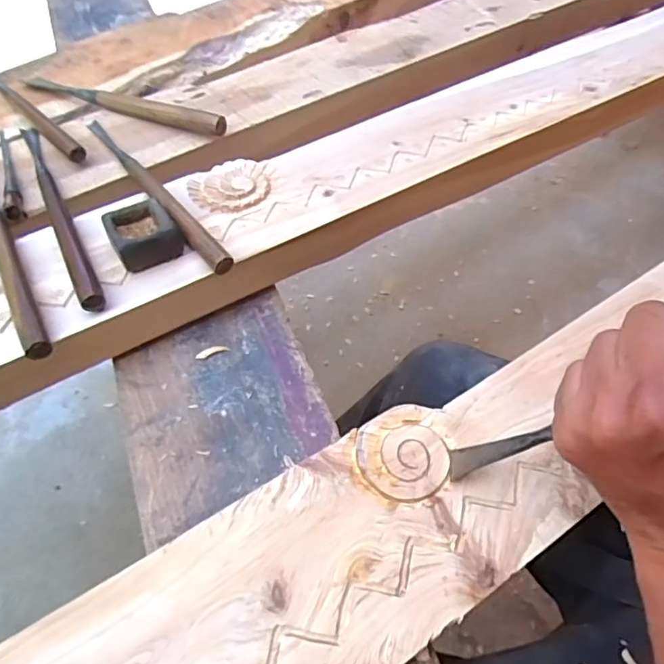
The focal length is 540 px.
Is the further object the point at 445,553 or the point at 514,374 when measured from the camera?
the point at 514,374

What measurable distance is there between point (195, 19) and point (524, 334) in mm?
855

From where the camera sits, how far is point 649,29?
0.693 meters

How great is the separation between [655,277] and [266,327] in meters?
0.325

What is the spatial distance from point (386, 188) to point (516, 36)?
399mm

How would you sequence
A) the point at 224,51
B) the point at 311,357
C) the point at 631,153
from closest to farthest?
1. the point at 224,51
2. the point at 311,357
3. the point at 631,153

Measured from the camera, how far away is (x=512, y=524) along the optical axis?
315 mm

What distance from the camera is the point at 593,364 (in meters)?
0.250

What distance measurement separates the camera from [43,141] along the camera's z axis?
50.7cm

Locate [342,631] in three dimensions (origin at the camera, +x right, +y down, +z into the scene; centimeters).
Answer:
(0.5, 15.5, 27.7)

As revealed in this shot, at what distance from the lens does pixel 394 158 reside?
1.693 ft

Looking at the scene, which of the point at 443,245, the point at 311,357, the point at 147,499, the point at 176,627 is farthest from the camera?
the point at 443,245

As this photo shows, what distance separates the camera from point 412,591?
291mm

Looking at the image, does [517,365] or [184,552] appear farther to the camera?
[517,365]

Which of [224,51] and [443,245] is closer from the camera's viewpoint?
[224,51]

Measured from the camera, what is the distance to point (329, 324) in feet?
3.751

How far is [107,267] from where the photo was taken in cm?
42.0

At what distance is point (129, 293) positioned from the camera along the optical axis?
1.339 ft

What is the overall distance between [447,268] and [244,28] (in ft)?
2.399

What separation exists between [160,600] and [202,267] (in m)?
0.239

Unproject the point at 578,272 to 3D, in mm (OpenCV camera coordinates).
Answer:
(586, -142, 1274)

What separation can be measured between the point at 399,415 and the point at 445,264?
959 millimetres

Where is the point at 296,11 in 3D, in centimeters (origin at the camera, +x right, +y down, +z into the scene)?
(-4.7, -42.1, 70.4)
